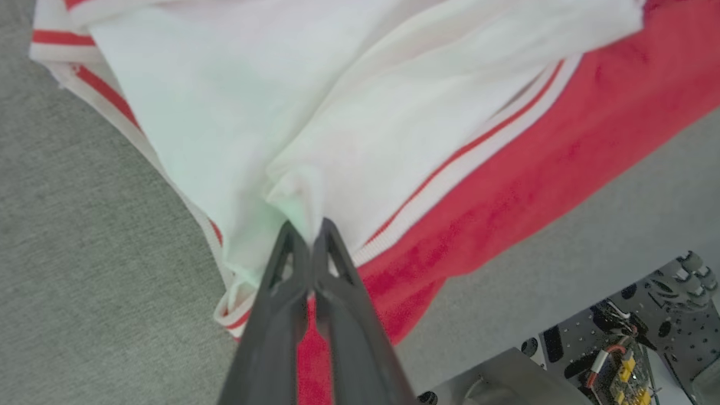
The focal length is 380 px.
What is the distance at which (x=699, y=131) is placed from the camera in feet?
0.619

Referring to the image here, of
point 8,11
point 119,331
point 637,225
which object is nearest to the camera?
point 8,11

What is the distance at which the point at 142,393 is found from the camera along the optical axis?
5.78 inches

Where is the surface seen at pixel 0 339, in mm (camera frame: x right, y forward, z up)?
(-126, 118, -50)

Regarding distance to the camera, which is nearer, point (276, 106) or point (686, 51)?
point (276, 106)

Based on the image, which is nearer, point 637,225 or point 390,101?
point 390,101

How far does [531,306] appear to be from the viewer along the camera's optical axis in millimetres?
195

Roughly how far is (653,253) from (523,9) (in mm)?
163

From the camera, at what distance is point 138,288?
5.02 inches

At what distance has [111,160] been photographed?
4.31 inches

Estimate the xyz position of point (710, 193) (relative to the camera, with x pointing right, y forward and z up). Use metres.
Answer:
(0.181, 0.209, 0.005)

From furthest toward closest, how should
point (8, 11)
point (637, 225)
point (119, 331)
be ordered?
point (637, 225), point (119, 331), point (8, 11)

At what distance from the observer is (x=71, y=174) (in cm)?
10.7

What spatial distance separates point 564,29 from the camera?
12.1cm

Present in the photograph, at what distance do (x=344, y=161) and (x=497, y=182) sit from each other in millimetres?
65

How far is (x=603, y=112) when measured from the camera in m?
0.149

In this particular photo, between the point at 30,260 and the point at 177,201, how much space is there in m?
0.052

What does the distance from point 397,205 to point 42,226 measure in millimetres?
116

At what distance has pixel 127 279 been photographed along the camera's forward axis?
12.5cm

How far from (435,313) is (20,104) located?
17.6 centimetres

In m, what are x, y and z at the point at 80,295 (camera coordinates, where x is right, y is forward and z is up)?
(-0.097, 0.121, -0.033)

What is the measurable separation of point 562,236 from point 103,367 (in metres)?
0.202

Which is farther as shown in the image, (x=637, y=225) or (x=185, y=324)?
(x=637, y=225)
